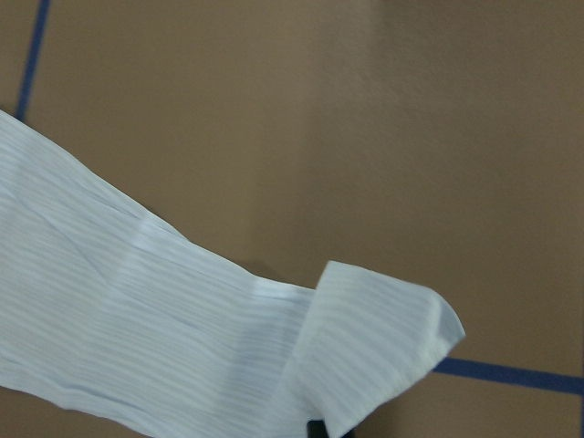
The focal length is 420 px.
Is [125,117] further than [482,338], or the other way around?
[125,117]

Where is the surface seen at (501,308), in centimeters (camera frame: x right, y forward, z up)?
(12.5, 25.4, -5.5)

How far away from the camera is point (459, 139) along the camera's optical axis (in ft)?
0.890

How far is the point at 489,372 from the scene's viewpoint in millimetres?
249

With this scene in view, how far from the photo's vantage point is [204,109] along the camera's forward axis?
11.75 inches

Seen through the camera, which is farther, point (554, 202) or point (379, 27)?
point (379, 27)

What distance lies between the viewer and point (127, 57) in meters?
0.314

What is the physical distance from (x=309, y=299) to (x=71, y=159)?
20.0 cm

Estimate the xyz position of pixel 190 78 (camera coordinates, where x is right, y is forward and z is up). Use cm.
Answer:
(-7.4, 30.4, 10.0)

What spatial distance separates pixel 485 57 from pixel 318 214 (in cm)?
15.1

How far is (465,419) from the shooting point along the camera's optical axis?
24.9 centimetres

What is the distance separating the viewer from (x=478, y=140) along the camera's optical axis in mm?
270

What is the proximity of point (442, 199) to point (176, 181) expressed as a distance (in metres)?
0.178

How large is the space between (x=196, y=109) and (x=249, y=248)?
0.107 m

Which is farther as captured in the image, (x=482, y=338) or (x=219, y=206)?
(x=219, y=206)

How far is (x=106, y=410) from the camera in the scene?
0.901 feet

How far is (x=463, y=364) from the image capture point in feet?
0.828

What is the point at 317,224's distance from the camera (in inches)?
10.86

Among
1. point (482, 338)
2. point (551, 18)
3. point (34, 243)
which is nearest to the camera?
point (482, 338)

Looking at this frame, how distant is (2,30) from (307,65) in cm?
24.9

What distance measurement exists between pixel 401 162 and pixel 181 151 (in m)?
0.151

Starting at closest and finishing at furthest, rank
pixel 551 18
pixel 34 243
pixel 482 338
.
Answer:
pixel 482 338 < pixel 551 18 < pixel 34 243

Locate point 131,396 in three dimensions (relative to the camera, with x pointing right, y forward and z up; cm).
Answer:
(-10.5, 27.4, -11.6)
